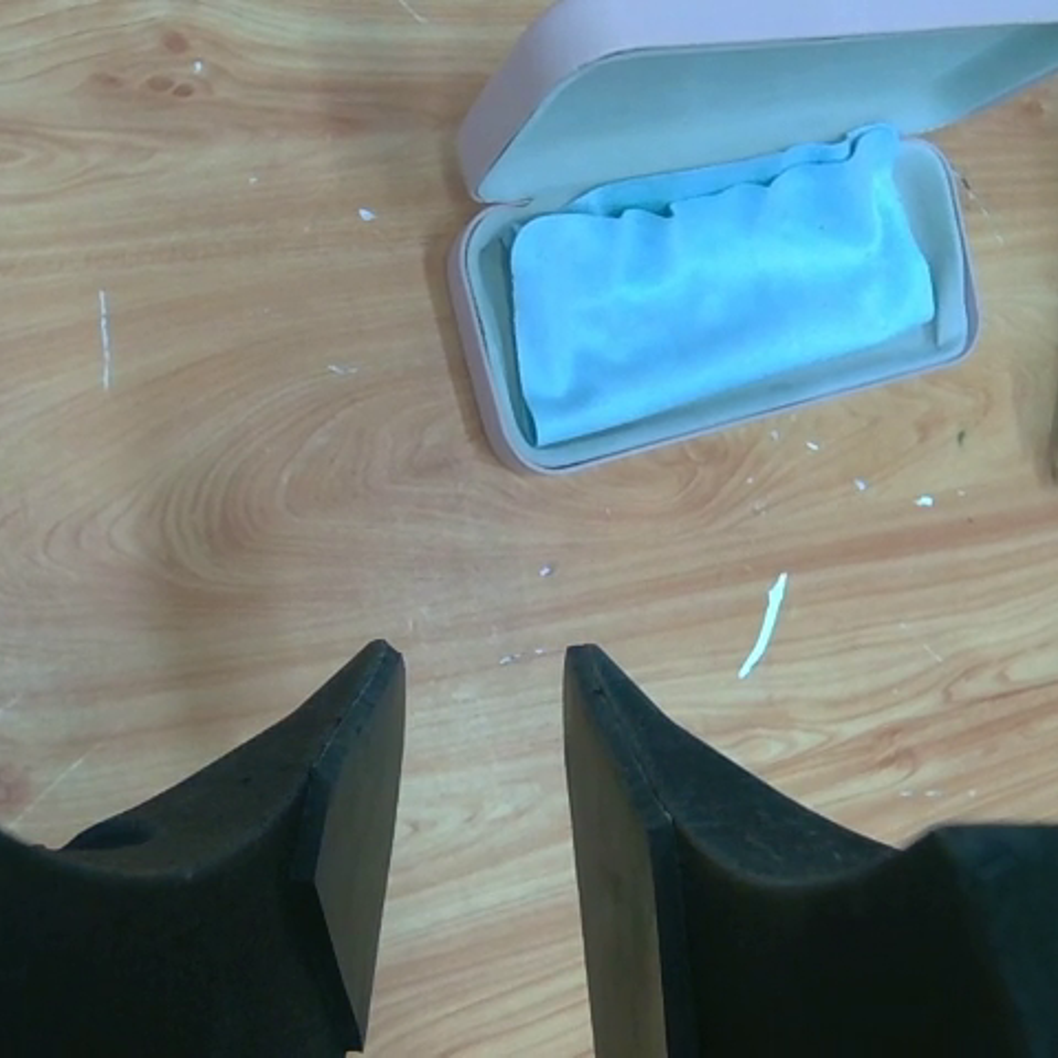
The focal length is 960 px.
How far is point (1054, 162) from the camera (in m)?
0.321
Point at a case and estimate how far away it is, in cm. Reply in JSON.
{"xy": [644, 87], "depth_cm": 20.0}
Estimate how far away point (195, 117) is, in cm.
22.5
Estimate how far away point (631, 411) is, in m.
0.253
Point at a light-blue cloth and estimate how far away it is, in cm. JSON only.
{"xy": [710, 276], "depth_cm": 26.1}
